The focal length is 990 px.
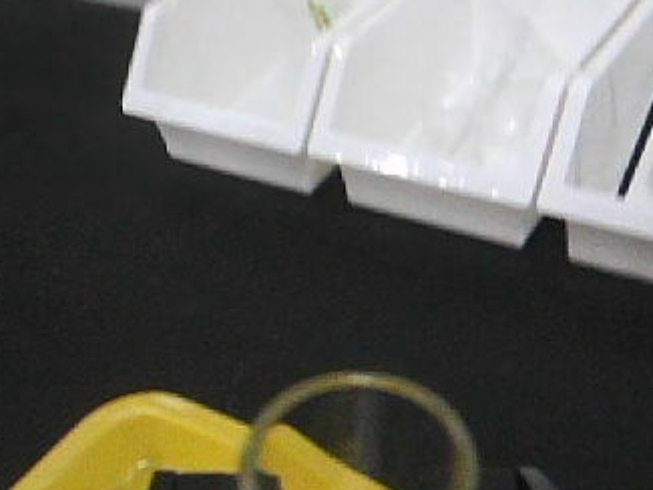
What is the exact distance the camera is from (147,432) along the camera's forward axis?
51.3cm

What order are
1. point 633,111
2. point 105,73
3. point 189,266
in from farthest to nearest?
point 105,73, point 189,266, point 633,111

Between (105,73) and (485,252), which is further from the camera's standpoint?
(105,73)

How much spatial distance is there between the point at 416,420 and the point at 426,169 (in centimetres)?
50.7

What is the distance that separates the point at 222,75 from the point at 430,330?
0.308 meters

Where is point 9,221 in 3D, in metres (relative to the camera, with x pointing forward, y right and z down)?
(0.718, -0.227, -0.016)

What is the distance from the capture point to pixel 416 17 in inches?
27.54

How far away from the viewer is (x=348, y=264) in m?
0.637

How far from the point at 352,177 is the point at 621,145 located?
173mm

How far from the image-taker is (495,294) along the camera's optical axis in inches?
23.49

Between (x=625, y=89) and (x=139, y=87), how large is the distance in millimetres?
334

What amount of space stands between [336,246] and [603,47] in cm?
20.7

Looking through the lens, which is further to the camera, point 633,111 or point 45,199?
point 45,199

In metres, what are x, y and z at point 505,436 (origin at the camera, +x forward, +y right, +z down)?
(0.510, 0.092, 0.100)

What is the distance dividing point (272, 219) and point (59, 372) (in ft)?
0.589

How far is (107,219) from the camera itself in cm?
70.7

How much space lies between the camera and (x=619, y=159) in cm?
61.1

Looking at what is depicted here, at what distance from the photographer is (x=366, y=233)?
660mm

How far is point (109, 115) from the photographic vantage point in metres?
0.827

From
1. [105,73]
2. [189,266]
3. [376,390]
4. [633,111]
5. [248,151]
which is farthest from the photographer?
[105,73]

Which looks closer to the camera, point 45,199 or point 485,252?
point 485,252

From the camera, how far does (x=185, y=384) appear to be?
568 mm

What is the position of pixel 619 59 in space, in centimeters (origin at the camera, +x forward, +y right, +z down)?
(59.0, 17.3, -11.0)
